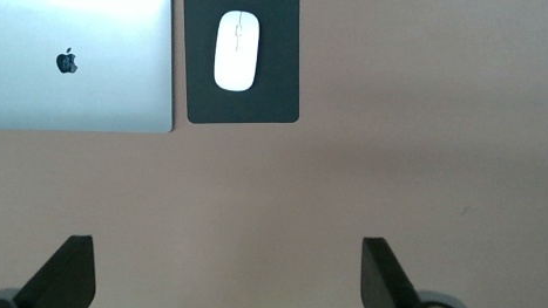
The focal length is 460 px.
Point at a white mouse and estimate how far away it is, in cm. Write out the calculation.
Pixel: (237, 49)
Opposite edges: (233, 90), (239, 11)
Span in the image = sqrt((239 - 233)^2 + (90 - 11)^2) = 79 px
True span ≈ 11.2 cm
Depth = focal length * true span / span in the image = 460 * 11.2 / 79 = 65.2 cm
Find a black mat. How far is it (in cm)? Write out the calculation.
Pixel: (276, 54)
Opposite edges: (185, 51), (298, 49)
Span in the image = sqrt((298 - 185)^2 + (51 - 49)^2) = 113 px
True span ≈ 16.2 cm
Depth = focal length * true span / span in the image = 460 * 16.2 / 113 = 65.9 cm
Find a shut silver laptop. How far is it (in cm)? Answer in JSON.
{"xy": [66, 54], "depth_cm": 64.8}
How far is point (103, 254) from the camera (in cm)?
70.3
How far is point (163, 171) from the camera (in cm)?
68.2
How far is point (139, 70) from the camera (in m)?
0.651
